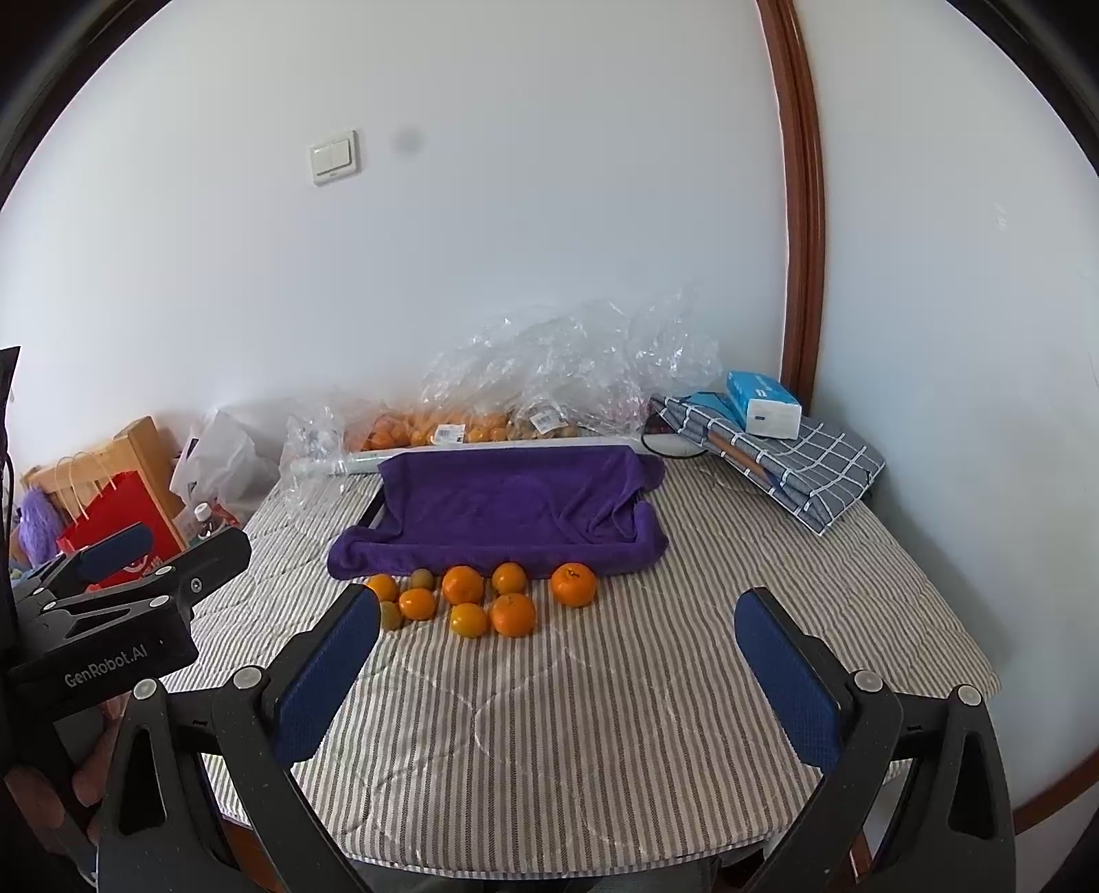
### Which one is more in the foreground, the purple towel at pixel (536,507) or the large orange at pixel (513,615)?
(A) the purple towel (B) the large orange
B

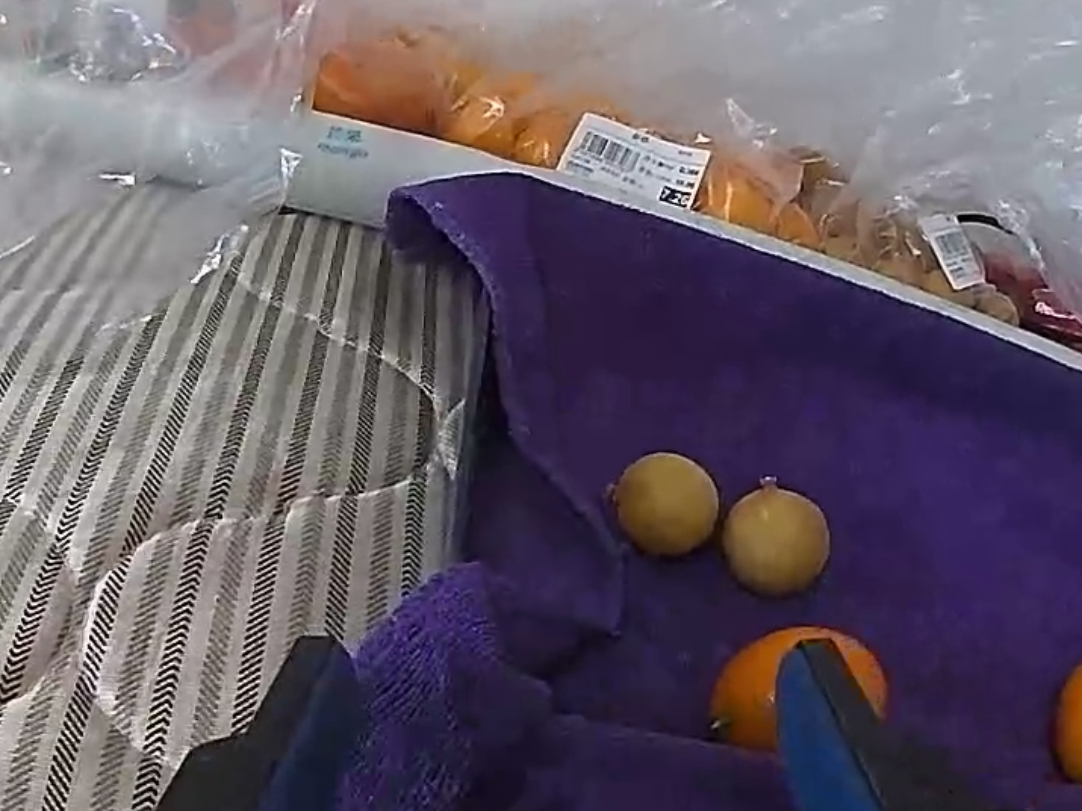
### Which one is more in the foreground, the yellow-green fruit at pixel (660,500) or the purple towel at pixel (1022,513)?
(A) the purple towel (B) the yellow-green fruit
B

